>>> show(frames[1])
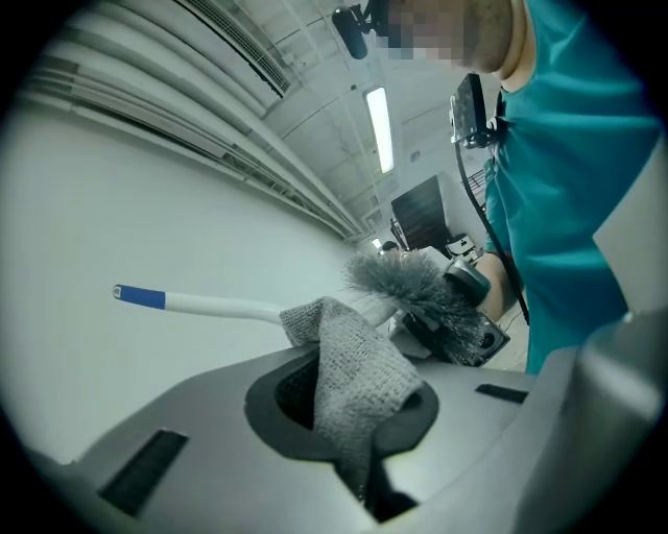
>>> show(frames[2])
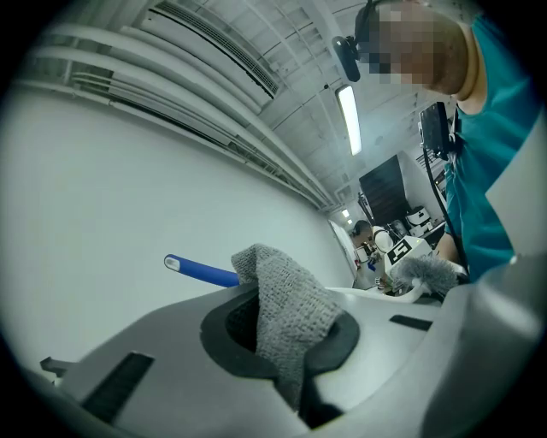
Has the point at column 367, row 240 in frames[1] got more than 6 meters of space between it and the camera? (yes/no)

no

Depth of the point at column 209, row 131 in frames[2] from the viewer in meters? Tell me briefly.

Its depth is about 1.02 meters.

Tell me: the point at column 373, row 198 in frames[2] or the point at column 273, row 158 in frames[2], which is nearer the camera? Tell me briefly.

The nearer one is the point at column 273, row 158 in frames[2].

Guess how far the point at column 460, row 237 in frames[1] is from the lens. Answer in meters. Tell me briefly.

I'd say 2.93 meters.

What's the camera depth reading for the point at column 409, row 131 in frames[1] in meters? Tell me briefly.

1.66 meters or so.

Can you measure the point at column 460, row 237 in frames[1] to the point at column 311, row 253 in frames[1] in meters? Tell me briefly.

Around 3.33 meters, point to point.

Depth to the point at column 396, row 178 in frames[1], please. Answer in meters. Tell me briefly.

It's about 2.55 meters away.

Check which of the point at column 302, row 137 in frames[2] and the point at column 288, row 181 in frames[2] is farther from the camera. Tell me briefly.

Farther: the point at column 288, row 181 in frames[2]

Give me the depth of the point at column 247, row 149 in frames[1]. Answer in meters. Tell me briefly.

Depth: 0.93 meters.

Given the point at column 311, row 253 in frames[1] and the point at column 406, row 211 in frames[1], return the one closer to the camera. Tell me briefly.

The point at column 311, row 253 in frames[1], I think.

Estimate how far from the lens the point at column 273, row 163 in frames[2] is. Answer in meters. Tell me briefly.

Close to 1.69 meters.

